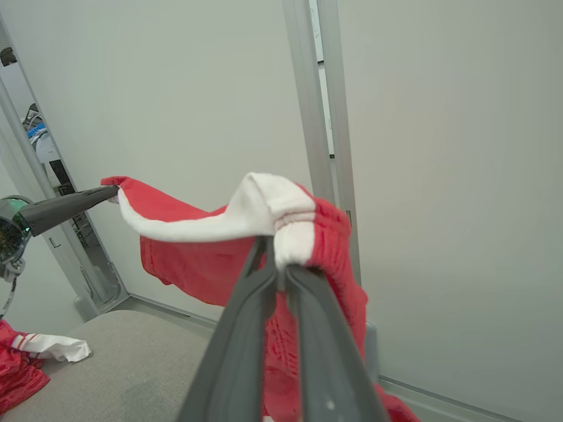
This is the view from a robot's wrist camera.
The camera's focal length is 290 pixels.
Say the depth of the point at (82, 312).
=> approx. 96.3 centimetres
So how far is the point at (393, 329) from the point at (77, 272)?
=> approx. 105.3 centimetres
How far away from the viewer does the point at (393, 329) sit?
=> approx. 59.4 centimetres
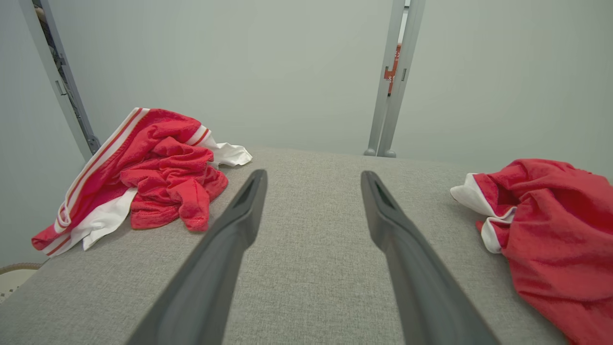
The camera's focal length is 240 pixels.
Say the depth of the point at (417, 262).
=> approx. 6.4 centimetres
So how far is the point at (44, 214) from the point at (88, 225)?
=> approx. 45.8 centimetres
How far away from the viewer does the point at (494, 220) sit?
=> approx. 25.1 centimetres
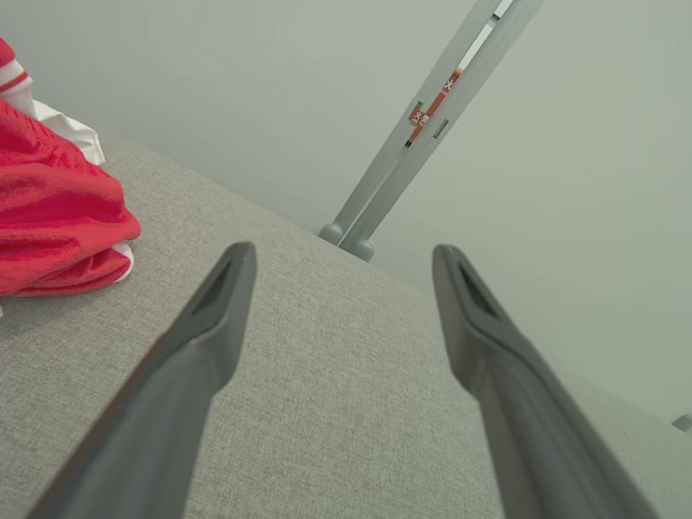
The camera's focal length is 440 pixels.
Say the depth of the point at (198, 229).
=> approx. 36.1 centimetres
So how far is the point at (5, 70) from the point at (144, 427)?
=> approx. 28.6 centimetres
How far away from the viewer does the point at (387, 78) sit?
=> approx. 67.4 centimetres
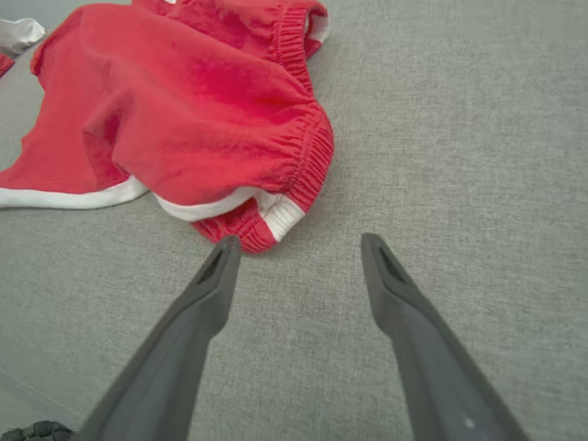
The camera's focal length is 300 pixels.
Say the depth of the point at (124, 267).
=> approx. 17.8 centimetres
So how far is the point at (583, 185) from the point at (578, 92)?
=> approx. 5.7 centimetres
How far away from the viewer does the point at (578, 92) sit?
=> approx. 15.0 centimetres
